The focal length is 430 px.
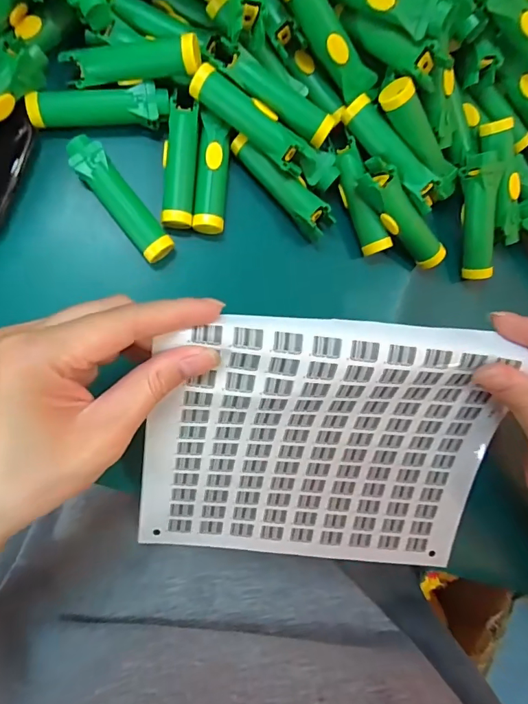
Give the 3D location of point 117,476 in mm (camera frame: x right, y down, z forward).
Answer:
(-93, 79, 269)

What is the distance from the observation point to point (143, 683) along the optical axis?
211mm

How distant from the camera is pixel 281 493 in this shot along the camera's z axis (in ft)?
0.894

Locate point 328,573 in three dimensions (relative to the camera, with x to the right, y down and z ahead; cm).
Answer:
(4.9, 16.8, 33.0)

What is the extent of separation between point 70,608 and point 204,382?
215mm

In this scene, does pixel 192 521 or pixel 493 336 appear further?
pixel 192 521

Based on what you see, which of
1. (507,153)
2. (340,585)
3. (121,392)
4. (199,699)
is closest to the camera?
(121,392)

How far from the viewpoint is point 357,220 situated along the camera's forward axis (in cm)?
28.0

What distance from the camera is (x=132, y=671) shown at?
0.712 ft

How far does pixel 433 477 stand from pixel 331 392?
4.25 inches

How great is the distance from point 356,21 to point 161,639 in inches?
14.71

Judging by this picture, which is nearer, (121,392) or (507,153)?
(121,392)

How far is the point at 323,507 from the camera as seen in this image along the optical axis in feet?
0.922

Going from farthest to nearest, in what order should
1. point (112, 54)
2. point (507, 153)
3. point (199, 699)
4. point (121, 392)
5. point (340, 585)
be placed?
point (340, 585) → point (507, 153) → point (112, 54) → point (199, 699) → point (121, 392)

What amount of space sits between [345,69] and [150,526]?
1.010 feet

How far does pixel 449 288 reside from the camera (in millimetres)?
313

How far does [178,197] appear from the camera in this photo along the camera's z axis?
0.843ft

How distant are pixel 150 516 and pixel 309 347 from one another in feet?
0.503

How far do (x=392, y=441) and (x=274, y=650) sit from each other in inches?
5.37

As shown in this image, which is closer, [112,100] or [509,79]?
[112,100]

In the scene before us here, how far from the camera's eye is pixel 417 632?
0.343 meters

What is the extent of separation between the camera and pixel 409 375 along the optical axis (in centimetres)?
22.9

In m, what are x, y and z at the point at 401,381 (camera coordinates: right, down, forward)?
(0.073, 0.016, 0.231)
